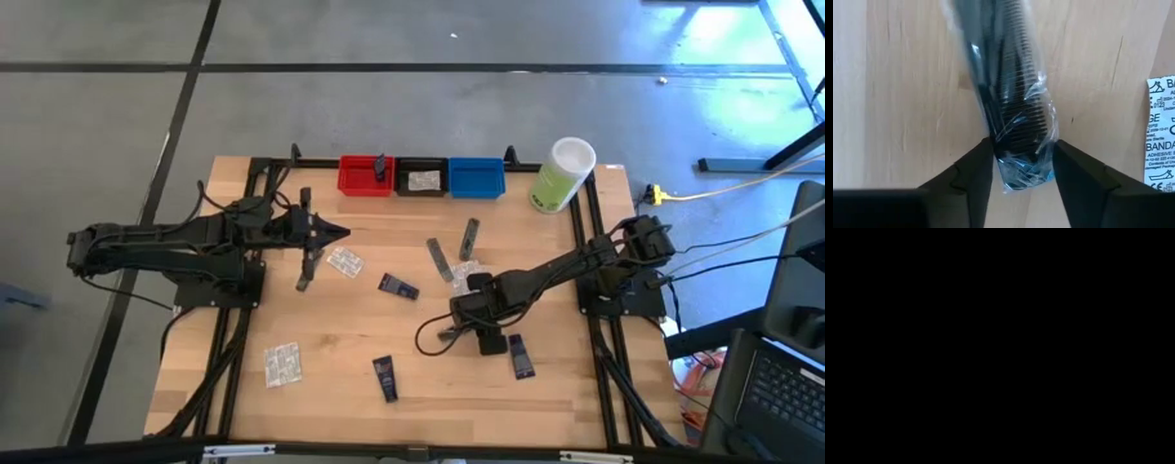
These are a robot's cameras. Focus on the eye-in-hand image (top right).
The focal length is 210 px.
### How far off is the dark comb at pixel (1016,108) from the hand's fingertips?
I estimate 25 mm.

